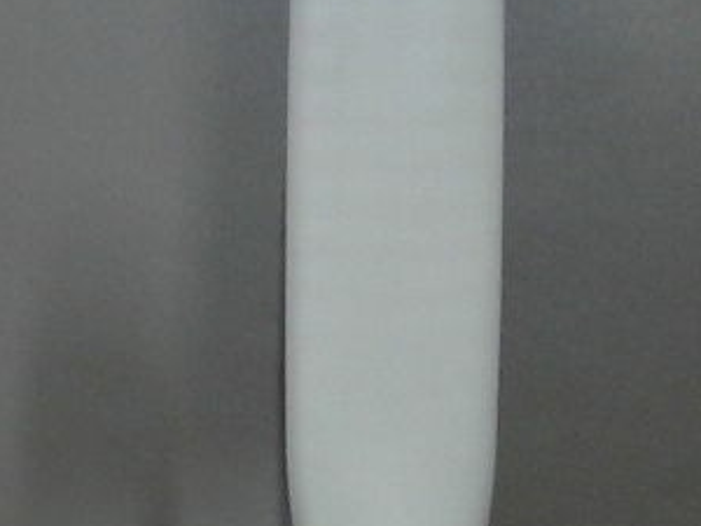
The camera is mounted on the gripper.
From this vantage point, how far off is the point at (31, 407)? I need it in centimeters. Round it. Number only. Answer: 26
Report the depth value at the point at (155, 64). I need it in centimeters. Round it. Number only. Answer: 26
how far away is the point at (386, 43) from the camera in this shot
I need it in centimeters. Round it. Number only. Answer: 20
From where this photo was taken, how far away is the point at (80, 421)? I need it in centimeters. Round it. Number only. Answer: 26
